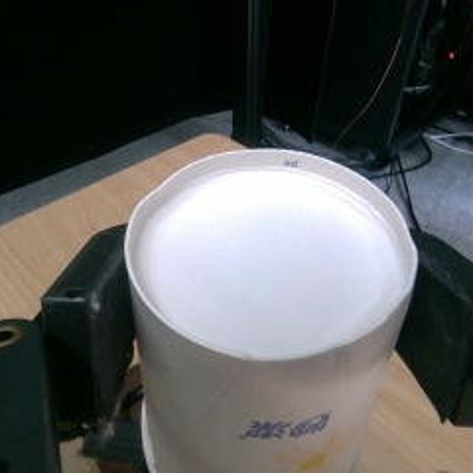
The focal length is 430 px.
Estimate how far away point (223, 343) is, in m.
0.069
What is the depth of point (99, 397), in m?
0.074
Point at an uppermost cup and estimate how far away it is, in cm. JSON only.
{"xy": [269, 259], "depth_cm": 8.2}
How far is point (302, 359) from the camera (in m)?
0.065
